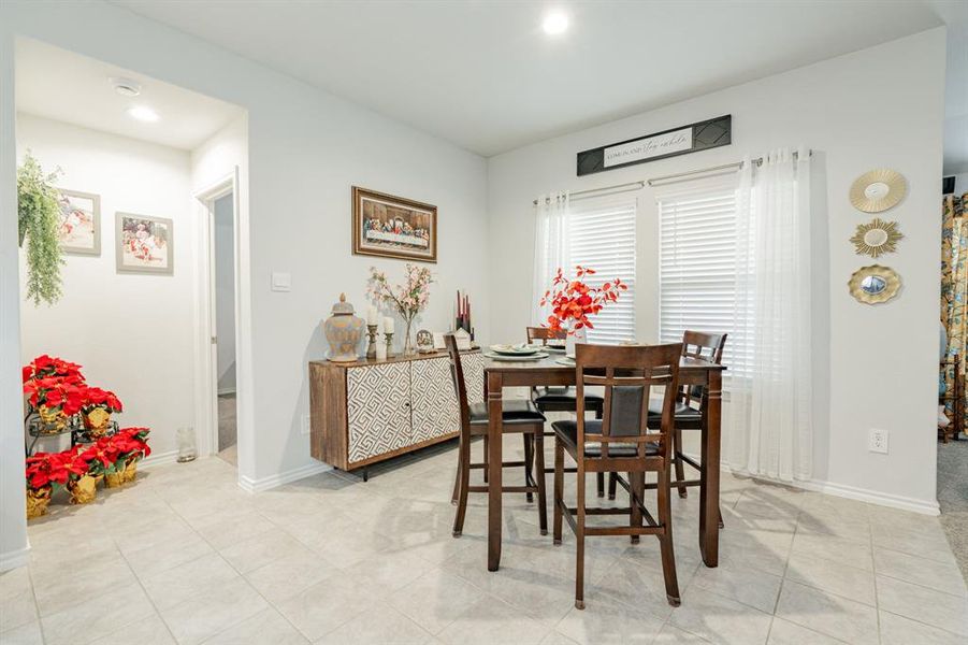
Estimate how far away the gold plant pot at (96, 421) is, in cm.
288.7
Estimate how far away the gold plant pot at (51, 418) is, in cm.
266.7
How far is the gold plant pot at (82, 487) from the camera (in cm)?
265.6
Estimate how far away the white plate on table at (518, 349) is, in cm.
240.0
